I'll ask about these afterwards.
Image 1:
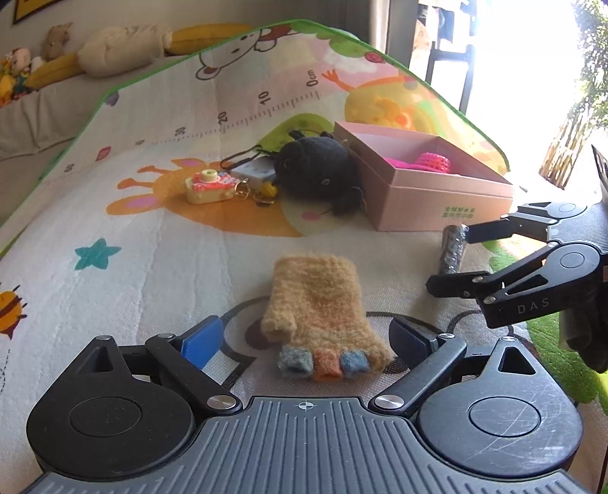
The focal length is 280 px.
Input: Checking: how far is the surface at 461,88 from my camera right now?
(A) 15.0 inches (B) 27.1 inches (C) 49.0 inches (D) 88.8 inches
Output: (D) 88.8 inches
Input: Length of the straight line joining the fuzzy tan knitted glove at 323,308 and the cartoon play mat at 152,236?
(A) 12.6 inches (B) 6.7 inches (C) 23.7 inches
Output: (B) 6.7 inches
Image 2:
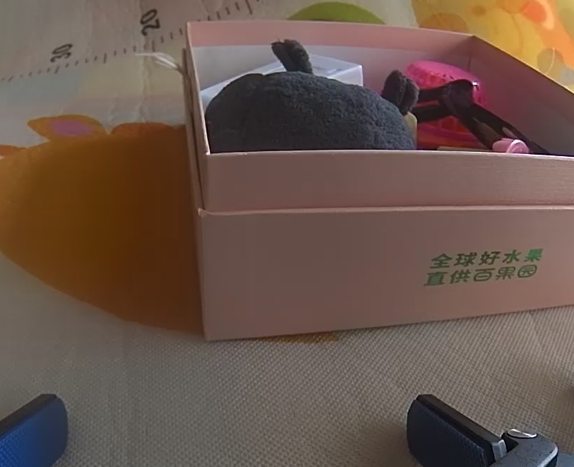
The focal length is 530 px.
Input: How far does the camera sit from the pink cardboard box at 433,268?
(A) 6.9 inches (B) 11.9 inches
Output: (A) 6.9 inches
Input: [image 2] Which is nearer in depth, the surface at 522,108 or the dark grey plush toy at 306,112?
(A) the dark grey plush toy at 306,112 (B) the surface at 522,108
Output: (A) the dark grey plush toy at 306,112
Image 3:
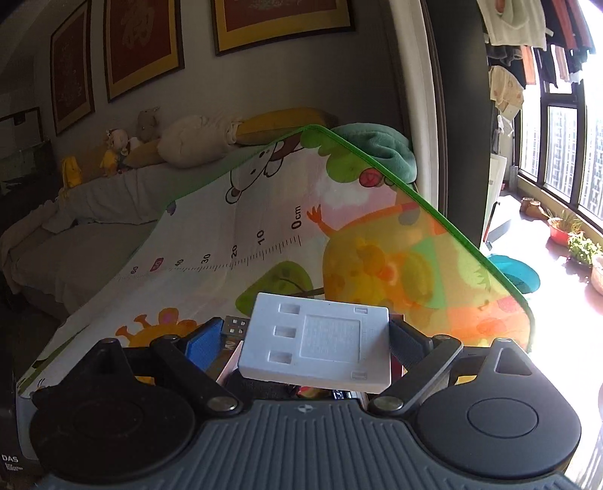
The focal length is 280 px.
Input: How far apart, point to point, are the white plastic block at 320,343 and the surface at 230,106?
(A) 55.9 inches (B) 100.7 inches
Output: (A) 55.9 inches
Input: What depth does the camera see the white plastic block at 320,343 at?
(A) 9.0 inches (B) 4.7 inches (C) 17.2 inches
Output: (B) 4.7 inches
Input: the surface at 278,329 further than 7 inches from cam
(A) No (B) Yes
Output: (A) No
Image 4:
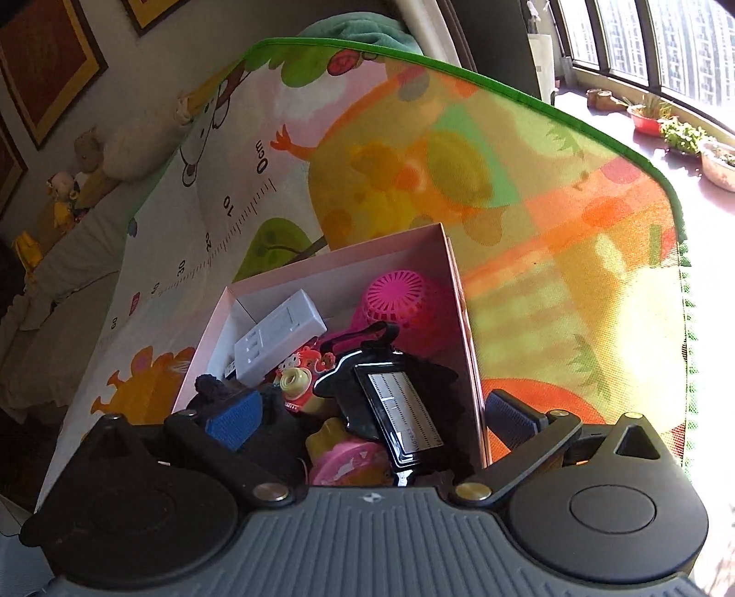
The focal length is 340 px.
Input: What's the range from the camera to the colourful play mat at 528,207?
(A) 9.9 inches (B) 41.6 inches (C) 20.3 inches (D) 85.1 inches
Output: (A) 9.9 inches
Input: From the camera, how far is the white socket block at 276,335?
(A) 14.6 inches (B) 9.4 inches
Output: (B) 9.4 inches
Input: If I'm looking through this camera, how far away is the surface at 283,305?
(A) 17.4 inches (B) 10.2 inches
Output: (B) 10.2 inches
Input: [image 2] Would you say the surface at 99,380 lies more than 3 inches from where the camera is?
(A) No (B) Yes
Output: (B) Yes
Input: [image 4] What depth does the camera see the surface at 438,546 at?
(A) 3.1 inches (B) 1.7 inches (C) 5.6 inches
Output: (B) 1.7 inches
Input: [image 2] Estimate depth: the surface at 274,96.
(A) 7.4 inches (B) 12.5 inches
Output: (A) 7.4 inches
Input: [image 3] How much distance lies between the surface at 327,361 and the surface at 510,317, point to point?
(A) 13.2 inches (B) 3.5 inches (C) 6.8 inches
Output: (A) 13.2 inches
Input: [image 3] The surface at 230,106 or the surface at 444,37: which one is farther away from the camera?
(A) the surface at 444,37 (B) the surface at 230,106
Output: (B) the surface at 230,106
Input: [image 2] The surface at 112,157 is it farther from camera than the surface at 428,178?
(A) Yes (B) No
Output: (A) Yes
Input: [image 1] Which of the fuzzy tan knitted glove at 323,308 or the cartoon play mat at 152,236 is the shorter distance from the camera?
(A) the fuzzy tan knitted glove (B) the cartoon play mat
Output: (A) the fuzzy tan knitted glove
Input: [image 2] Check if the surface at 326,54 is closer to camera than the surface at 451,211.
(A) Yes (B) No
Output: (B) No
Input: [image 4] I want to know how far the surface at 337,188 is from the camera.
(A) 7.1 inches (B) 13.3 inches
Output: (B) 13.3 inches
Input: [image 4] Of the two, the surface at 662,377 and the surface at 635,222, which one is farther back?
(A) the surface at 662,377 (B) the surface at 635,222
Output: (B) the surface at 635,222
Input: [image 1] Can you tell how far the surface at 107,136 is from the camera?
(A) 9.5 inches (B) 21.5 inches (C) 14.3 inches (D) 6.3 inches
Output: (B) 21.5 inches
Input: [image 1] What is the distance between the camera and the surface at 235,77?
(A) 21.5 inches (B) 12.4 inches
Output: (A) 21.5 inches
